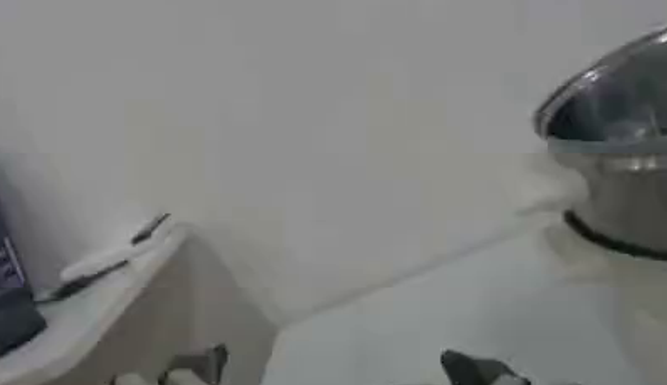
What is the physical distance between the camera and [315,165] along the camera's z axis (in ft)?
2.568

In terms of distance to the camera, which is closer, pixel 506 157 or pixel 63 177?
pixel 506 157

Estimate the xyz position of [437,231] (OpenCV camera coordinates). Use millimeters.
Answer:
(145, 55, 785)

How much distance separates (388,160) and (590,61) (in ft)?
0.895

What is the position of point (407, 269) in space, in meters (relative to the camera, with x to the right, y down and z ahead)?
(0.106, 0.113, 0.807)

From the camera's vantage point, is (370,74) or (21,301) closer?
(370,74)

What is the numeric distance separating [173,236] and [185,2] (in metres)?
0.319

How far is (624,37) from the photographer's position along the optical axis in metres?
0.679

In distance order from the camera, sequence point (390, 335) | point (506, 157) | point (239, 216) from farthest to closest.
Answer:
point (239, 216) → point (506, 157) → point (390, 335)

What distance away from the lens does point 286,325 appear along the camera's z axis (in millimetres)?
861

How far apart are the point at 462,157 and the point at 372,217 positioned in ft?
0.491

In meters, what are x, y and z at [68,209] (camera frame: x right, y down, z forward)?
(-0.422, 0.027, 0.861)

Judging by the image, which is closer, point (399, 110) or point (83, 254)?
point (399, 110)

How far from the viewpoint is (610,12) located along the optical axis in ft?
2.207

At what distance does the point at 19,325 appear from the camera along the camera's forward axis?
0.630 meters

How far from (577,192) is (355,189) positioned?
45.0 centimetres

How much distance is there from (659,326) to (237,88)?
578 millimetres

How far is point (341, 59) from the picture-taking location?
73.5 centimetres

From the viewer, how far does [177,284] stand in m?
0.867

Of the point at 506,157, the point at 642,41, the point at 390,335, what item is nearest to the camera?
the point at 642,41

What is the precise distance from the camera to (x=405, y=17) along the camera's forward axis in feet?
2.323

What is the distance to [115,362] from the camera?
91.8 cm

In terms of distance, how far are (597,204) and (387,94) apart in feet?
1.400
